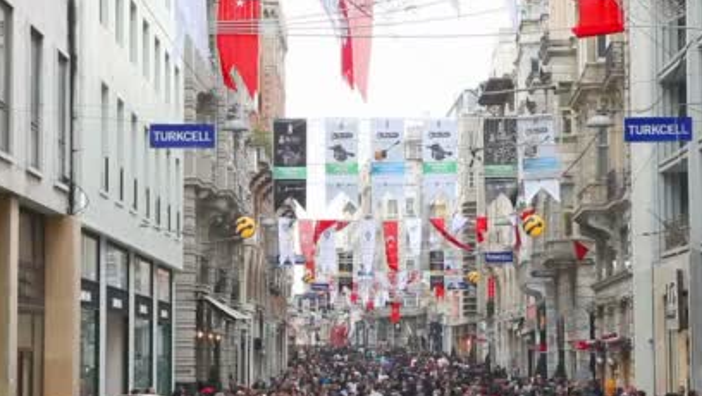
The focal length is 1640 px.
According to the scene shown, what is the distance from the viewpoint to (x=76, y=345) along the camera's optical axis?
31.5 m

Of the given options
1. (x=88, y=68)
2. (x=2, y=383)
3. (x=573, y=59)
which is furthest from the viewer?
(x=573, y=59)

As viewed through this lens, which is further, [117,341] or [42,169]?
[117,341]

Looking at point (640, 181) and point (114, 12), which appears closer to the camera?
point (114, 12)

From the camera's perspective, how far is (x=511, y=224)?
7144 cm

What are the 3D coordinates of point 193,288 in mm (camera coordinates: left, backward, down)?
(4952, -51566, 2841)

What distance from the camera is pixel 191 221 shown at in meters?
50.4

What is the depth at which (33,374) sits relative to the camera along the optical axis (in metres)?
29.8

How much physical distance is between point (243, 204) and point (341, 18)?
38168 millimetres

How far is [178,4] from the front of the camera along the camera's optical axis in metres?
26.2

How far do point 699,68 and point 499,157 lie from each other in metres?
10.5

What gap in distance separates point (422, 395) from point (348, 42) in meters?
19.8

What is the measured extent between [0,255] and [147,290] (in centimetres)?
1668

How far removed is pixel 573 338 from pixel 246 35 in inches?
1497

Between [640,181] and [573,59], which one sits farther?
[573,59]

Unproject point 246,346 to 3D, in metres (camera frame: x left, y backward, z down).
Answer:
(4.59, -72.24, 6.56)

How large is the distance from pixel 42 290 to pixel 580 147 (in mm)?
29792

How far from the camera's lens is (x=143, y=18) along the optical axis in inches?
1622

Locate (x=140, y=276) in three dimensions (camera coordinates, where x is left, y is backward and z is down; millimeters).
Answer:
(5350, -41613, 1987)

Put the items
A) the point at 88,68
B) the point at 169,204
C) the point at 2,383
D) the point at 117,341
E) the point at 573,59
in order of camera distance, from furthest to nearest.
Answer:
the point at 573,59, the point at 169,204, the point at 117,341, the point at 88,68, the point at 2,383

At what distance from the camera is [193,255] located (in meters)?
51.1

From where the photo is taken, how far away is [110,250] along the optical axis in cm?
3666

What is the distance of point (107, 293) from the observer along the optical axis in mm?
36359
